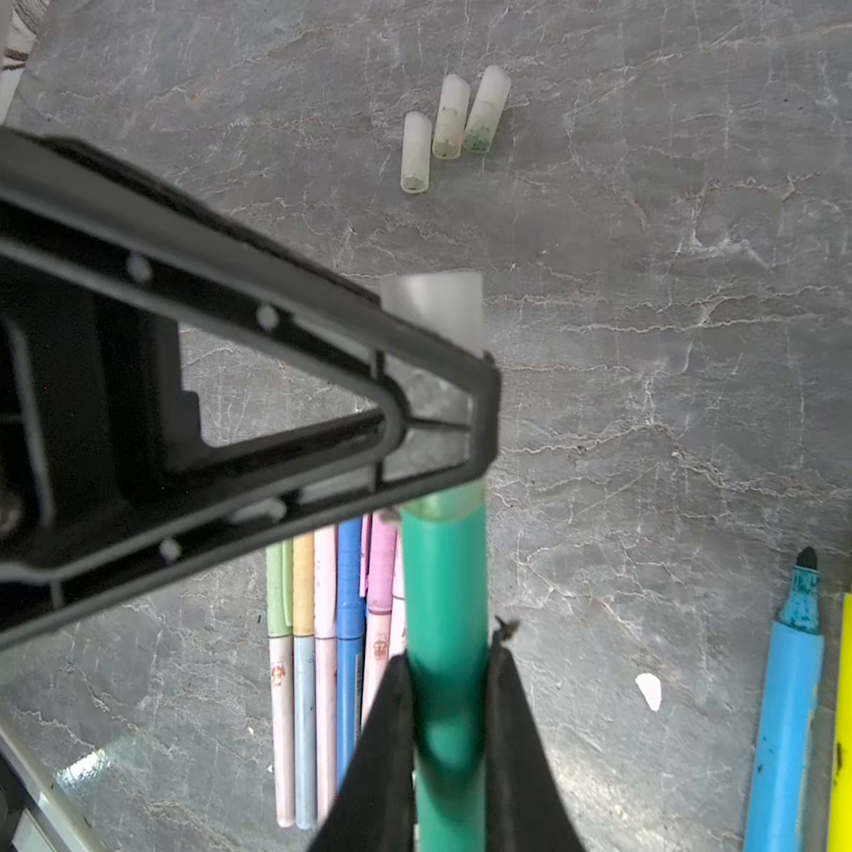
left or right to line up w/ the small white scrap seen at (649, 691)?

Right

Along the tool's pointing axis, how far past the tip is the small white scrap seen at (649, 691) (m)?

Approximately 0.058 meters

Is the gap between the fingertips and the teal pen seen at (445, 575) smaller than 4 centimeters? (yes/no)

Yes

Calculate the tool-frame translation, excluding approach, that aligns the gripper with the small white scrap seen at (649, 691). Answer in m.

Right: 0.080 meters, then down: 0.088 meters

